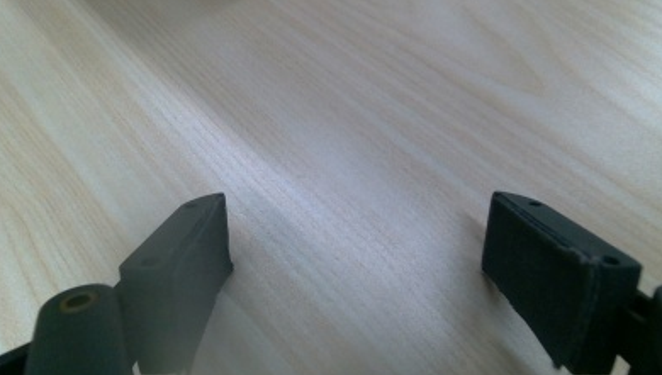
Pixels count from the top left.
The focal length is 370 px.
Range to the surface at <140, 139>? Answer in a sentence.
Looking through the camera, the surface at <140, 139> is about 12.1 cm away.
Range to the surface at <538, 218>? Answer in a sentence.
Looking through the camera, the surface at <538, 218> is about 7.6 cm away.
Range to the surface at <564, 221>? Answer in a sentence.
Looking through the camera, the surface at <564, 221> is about 7.5 cm away.
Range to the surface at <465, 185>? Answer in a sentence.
Looking through the camera, the surface at <465, 185> is about 11.5 cm away.
